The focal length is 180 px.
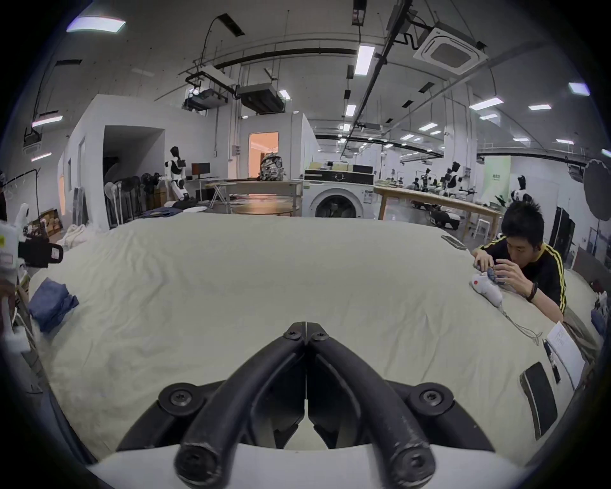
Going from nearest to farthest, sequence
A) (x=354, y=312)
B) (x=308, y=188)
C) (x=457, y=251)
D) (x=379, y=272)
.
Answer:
(x=354, y=312) → (x=379, y=272) → (x=457, y=251) → (x=308, y=188)

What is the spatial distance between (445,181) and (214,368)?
16.363ft

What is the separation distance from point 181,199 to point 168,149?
81.46 inches

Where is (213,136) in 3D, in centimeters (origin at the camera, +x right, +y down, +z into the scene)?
(-321.2, -377.8, 508.5)

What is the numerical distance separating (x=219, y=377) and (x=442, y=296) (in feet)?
1.574

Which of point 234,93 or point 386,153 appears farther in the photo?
point 386,153

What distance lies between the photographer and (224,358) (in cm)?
21.4

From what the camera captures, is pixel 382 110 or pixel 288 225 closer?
pixel 288 225

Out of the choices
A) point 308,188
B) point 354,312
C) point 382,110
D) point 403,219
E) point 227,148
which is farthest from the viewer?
point 382,110

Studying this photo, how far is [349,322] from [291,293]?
0.137 meters

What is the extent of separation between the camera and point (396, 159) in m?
6.664

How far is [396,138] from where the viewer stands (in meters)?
6.672

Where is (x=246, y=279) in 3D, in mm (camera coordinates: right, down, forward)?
(-141, 82, 413)

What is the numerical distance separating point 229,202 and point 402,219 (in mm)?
4031

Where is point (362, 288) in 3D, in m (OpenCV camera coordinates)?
(0.131, 0.101, 0.392)

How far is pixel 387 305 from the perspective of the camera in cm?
33.6

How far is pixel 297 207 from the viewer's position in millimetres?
1846

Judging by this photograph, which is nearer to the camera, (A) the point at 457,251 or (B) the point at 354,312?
(B) the point at 354,312

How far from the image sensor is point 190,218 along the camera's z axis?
932 millimetres

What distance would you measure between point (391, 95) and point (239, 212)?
872.3 centimetres

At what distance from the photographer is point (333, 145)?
7254 millimetres

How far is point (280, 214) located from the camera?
1.751 meters

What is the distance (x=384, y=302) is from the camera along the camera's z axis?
1.133 feet
